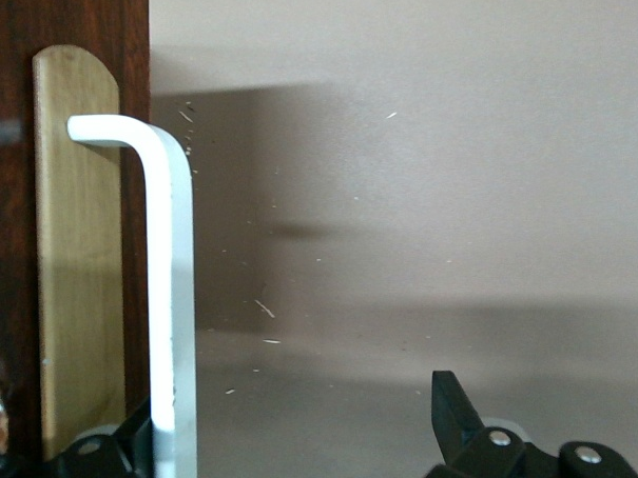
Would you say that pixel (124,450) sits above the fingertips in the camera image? no
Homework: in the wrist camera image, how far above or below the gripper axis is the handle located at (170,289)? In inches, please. 2.0 inches up
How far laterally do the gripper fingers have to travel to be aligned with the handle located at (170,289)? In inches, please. 1.4 inches to the left
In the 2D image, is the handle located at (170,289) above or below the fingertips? above
